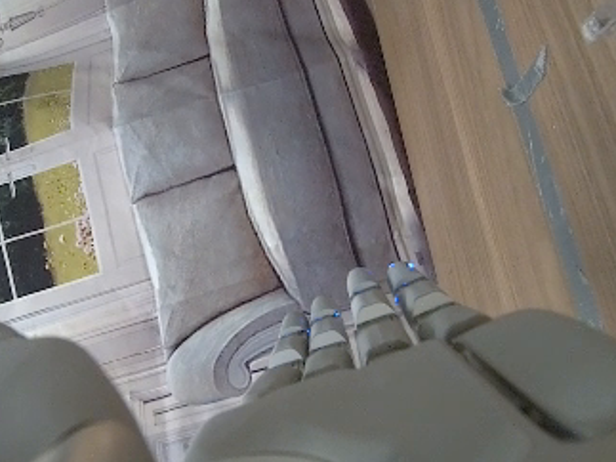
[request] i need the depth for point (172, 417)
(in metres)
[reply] Roughly 0.472 m.
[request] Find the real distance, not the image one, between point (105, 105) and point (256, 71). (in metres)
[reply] Around 0.218 m.
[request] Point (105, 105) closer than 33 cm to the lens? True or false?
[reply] False
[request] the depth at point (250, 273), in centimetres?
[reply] Its depth is about 52.6 cm.
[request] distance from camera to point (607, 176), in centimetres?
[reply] The depth is 21.4 cm.
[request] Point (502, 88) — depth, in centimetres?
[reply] It's 30.0 cm away.
